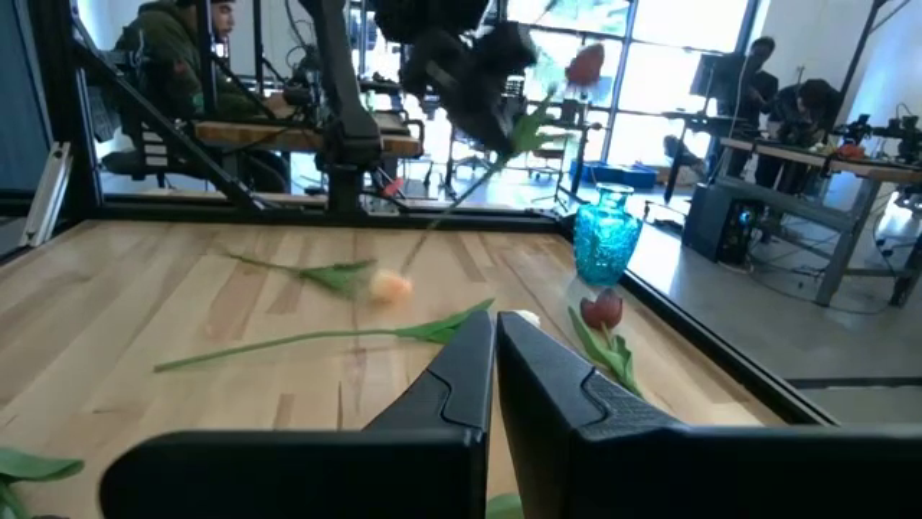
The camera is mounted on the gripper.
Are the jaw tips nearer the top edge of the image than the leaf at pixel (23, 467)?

Yes

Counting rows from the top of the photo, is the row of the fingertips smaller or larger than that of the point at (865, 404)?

Smaller

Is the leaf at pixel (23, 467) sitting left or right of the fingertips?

Left

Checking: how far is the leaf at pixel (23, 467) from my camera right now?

10.7 in

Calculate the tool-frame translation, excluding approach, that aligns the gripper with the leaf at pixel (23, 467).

Left 10.5 in; down 6.2 in

